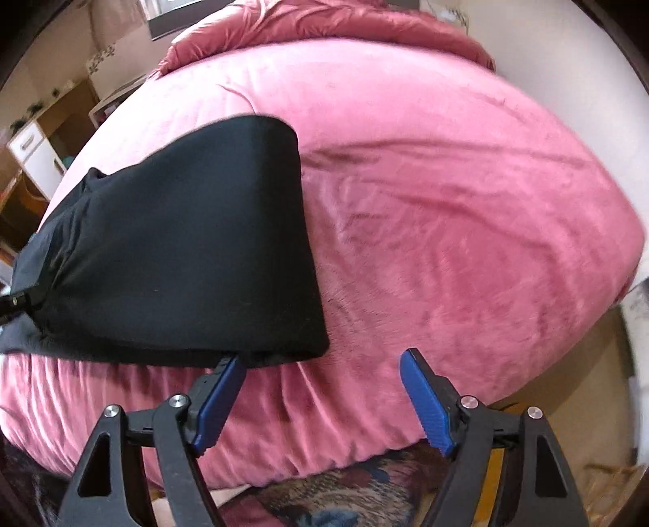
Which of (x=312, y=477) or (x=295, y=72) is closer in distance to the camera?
(x=312, y=477)

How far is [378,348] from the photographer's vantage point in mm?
156

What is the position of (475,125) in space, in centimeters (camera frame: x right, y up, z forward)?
(24.0, 24.6, 27.9)

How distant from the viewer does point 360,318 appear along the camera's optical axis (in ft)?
0.540

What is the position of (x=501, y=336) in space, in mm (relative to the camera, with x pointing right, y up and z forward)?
(141, -42, 156)

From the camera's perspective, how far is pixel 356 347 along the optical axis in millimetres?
157

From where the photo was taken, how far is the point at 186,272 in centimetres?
11.2

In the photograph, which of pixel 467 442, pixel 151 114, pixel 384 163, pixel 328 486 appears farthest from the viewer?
pixel 151 114

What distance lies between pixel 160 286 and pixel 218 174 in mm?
73

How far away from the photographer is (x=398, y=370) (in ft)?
0.494

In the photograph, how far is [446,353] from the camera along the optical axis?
6.04 inches

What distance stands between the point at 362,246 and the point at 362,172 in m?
0.084

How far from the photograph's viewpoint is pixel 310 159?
226 millimetres

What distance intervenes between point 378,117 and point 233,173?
234mm

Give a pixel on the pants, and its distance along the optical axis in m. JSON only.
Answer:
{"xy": [175, 251], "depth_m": 0.117}

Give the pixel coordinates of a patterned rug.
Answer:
(345,498)

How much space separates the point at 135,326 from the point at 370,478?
0.574 feet

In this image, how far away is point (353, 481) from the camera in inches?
5.15

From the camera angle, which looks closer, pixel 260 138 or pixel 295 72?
pixel 260 138
